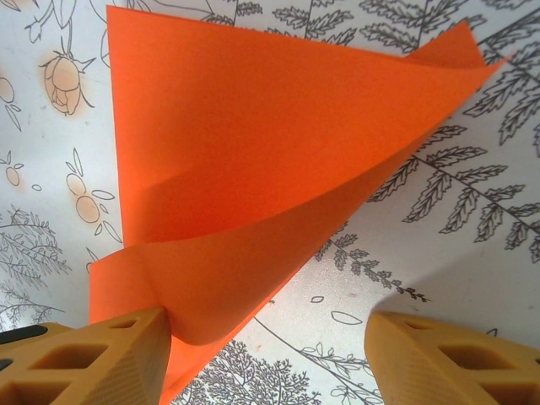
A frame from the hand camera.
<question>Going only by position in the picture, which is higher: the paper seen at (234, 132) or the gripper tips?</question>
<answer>the paper seen at (234, 132)</answer>
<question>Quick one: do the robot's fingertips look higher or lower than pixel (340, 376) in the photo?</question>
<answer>higher</answer>
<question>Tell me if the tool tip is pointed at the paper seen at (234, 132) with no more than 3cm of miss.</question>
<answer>no</answer>
